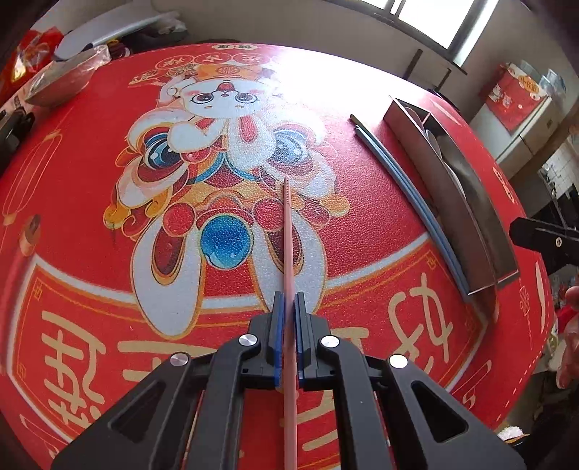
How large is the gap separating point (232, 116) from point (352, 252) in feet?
0.590

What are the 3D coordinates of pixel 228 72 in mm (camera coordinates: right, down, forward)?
(-89, -253, 257)

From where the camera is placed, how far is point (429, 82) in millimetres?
1052

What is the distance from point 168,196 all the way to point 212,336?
10.4 centimetres

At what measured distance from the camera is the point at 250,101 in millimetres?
223

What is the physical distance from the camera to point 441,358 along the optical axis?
131mm

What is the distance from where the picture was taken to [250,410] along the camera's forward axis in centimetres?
9.8

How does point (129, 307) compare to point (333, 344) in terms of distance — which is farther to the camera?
point (129, 307)

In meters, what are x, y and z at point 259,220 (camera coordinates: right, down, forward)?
(-0.019, -0.014, 0.153)

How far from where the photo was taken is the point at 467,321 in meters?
0.151

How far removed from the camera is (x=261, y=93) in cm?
23.7

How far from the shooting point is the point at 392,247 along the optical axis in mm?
168

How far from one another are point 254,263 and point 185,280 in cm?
4.5

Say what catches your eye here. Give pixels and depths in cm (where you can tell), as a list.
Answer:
- red printed table mat (90, 145)
- pink chopstick (287, 231): 15.1 cm

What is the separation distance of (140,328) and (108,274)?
0.145ft

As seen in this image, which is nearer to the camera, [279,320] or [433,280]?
[279,320]

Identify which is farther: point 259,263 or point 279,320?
point 259,263

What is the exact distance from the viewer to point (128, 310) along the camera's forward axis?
0.348 feet
